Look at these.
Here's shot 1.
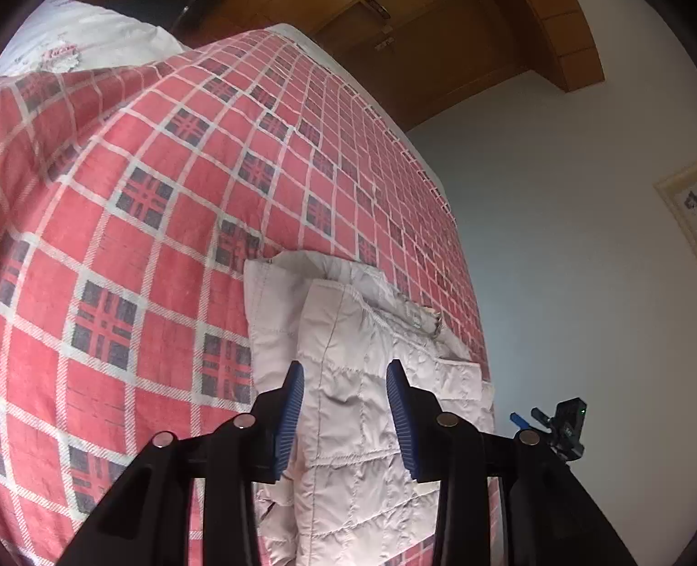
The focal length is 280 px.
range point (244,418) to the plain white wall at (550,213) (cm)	163.6
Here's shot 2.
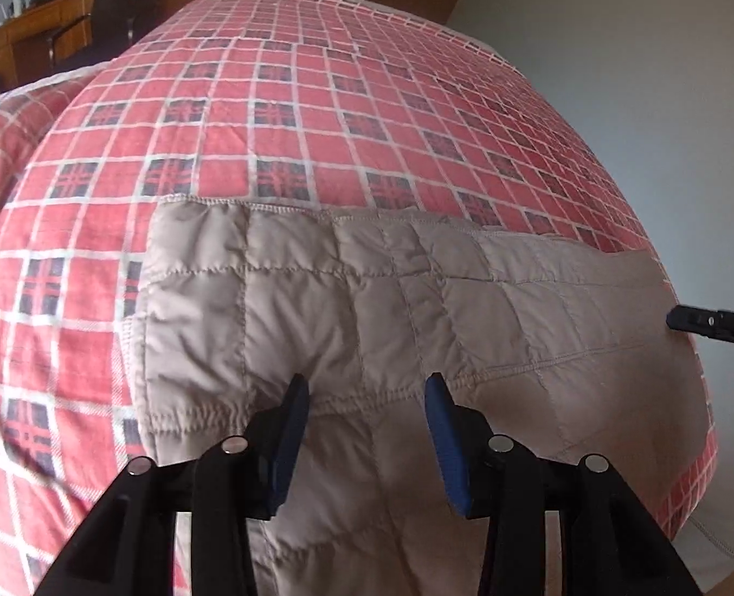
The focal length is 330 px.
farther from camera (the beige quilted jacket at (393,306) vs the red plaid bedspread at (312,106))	red plaid bedspread
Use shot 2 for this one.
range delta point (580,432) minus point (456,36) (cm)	-55.5
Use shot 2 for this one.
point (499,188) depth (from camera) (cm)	33.4
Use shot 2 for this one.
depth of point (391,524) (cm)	11.0
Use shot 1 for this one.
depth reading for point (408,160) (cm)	82.2
